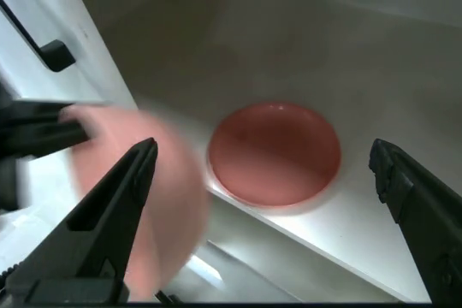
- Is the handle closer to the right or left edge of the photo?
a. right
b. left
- b. left
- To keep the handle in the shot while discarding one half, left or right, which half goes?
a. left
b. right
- b. right
